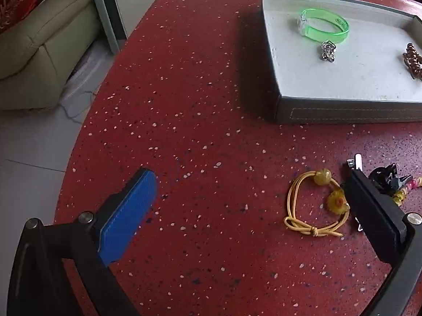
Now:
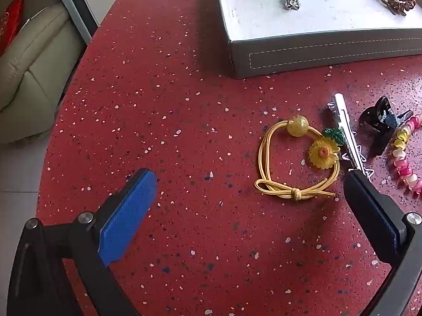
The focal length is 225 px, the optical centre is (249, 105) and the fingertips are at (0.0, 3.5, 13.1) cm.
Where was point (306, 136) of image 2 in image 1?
[327, 185]
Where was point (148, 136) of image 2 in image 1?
[188, 162]
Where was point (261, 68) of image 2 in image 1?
[298, 119]
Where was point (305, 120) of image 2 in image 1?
[329, 173]
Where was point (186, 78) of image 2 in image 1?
[227, 113]
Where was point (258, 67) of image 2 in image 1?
[296, 118]
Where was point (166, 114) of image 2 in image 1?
[207, 144]
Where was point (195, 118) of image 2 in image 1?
[235, 155]
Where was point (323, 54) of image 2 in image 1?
[350, 115]
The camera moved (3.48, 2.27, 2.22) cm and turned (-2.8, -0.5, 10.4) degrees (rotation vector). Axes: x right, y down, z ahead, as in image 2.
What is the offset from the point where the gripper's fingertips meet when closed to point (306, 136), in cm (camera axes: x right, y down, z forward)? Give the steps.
Match in image 1: (327, 185)
Lens distortion: too large to triangulate
Depth ~ 14.1 cm
Right of the camera = (x - centre x) * depth / focal length = (306 - 249) * 14.1 / 225 = 3.6 cm
Down from the camera = (y - centre y) * depth / focal length = (136 - 105) * 14.1 / 225 = 1.9 cm
Offset = (right, down, depth) - fingertips = (3.6, 1.9, 14.1) - (0.0, 3.5, 13.1) = (3.6, -1.6, 1.0) cm
Is that point where the fingertips would close? maybe
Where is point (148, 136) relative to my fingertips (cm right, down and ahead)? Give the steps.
Match in image 1: (188, 162)
Lens distortion: too large to triangulate
Depth ~ 15.2 cm
Right of the camera ~ -7.4 cm
Down from the camera ~ 2.3 cm
Offset = (right, down, depth) - fingertips = (-7.4, 2.3, 15.2) - (0.0, 3.5, 13.1) = (-7.4, -1.2, 2.1) cm
Is that point where the fingertips would close? no
